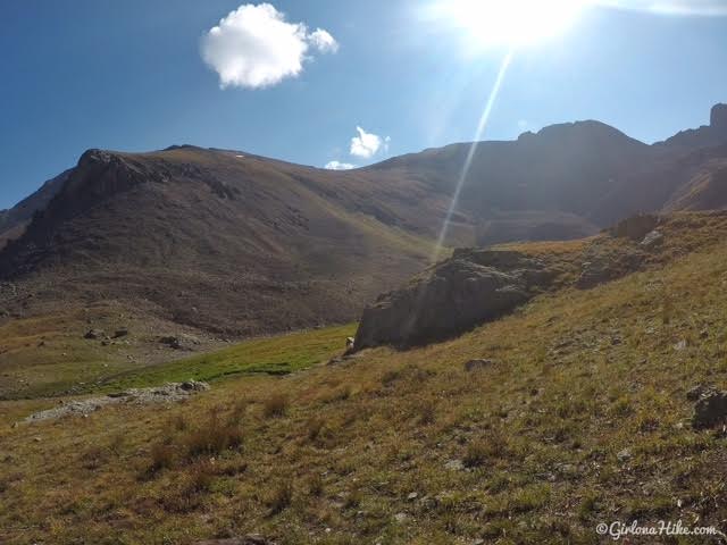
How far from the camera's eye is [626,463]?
10273 millimetres

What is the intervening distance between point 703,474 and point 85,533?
44.7ft

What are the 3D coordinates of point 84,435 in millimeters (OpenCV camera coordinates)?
(-12998, 7598, 24359)

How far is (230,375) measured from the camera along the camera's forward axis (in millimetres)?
54656

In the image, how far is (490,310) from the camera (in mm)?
36062

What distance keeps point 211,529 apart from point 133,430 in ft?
41.1

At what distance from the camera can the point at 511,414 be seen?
1473 cm

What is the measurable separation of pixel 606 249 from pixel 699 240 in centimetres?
618

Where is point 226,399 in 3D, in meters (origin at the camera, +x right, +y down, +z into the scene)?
(-7.25, 6.71, 27.67)

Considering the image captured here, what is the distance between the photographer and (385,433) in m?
16.0

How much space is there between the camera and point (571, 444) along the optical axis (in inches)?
465

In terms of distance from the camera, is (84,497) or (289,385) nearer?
(84,497)

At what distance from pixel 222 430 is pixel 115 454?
15.1ft

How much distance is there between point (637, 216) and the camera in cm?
4244

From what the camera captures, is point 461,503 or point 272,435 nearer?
point 461,503

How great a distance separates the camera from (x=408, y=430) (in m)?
15.7

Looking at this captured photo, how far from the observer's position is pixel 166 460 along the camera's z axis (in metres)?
16.6

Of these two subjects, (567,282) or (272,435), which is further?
(567,282)

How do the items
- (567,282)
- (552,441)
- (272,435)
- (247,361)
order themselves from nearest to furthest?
(552,441) → (272,435) → (567,282) → (247,361)

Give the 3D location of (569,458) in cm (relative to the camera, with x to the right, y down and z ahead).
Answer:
(443, 399, 1123)

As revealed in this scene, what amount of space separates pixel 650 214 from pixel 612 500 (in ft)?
132

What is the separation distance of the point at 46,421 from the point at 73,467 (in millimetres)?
14941

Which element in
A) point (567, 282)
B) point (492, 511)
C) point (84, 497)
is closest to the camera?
point (492, 511)
